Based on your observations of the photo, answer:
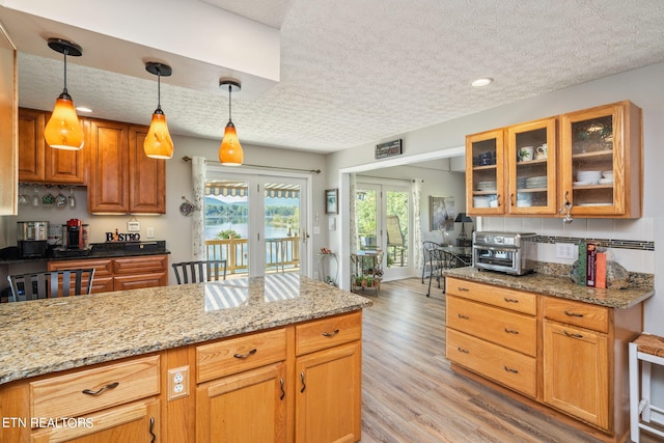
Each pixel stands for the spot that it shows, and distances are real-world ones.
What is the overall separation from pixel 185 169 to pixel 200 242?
103 centimetres

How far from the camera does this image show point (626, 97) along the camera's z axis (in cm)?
228

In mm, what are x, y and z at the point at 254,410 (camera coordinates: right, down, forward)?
(-370, 904, 1469)

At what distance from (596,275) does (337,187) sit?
3.75 metres

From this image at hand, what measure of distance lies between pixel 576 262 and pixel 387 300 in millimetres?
3045

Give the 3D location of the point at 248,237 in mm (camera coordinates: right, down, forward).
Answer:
(-1312, 244, 4820)

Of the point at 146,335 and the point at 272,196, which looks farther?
the point at 272,196

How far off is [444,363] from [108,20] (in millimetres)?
3455

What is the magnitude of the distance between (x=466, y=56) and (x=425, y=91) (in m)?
0.60

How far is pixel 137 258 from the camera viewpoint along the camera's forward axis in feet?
11.6

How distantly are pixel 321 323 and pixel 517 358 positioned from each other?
1.67 meters

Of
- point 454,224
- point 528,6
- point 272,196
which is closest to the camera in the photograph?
point 528,6

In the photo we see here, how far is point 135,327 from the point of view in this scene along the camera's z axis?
1.36m

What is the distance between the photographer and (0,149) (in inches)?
53.8

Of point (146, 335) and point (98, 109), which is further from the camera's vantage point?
point (98, 109)

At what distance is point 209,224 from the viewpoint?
14.9 ft

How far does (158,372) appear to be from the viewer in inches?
49.2

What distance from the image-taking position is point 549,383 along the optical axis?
2.15m

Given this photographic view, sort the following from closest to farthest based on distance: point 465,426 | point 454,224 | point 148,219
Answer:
1. point 465,426
2. point 148,219
3. point 454,224

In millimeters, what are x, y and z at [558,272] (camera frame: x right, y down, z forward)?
(1938, 435, 2623)

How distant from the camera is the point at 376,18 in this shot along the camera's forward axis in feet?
5.43

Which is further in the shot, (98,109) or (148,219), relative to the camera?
(148,219)

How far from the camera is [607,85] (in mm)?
2363
